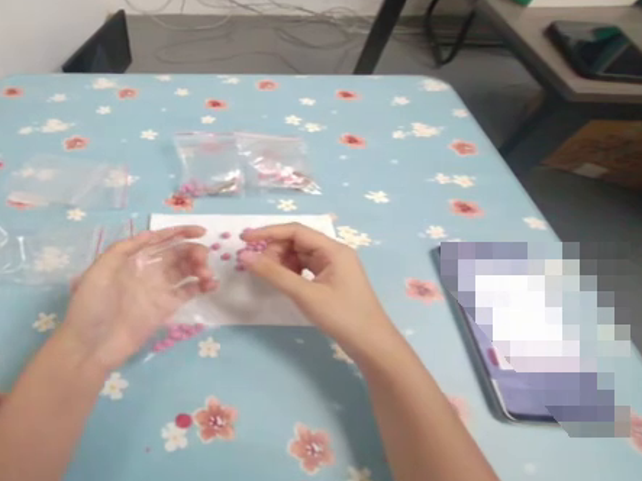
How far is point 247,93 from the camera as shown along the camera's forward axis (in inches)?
21.66

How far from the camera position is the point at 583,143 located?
4.757 ft

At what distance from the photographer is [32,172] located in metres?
0.417

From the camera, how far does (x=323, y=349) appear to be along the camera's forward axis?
1.304 ft

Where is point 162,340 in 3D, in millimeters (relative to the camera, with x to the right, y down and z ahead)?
(-108, 91, 329)

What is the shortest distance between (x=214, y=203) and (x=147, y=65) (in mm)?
1519

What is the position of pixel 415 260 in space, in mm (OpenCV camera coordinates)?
(75, 18, 461)

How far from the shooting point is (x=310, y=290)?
324mm

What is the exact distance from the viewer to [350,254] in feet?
1.129

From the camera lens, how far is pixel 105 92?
0.503 meters

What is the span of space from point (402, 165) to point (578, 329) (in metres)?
0.224

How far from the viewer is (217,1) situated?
1.764 metres

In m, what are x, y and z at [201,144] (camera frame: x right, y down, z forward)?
(-0.118, -0.127, 0.456)

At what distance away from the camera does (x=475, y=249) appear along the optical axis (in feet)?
1.601

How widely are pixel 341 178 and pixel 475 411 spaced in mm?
258

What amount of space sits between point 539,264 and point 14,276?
0.459m
